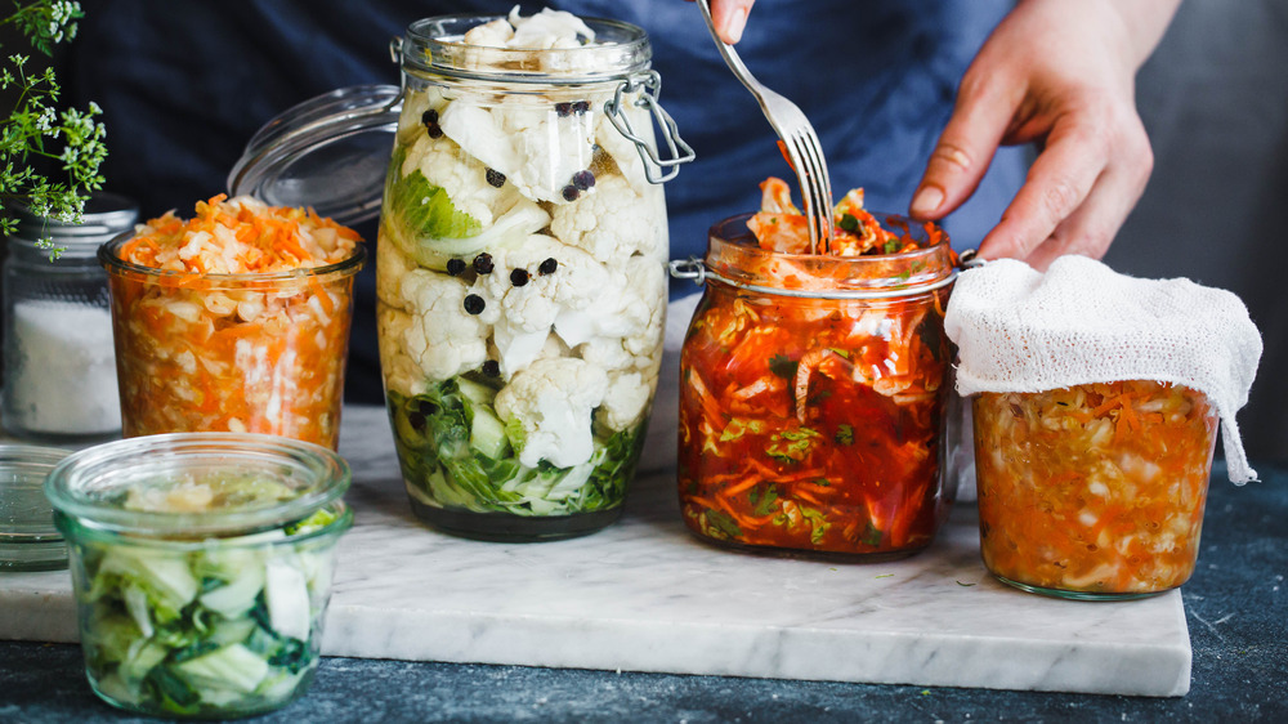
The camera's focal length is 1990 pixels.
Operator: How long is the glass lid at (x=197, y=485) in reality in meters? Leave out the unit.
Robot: 0.112
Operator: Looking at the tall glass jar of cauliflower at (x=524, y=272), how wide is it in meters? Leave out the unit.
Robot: 0.117
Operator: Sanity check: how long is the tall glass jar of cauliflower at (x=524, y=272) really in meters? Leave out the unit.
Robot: 0.213
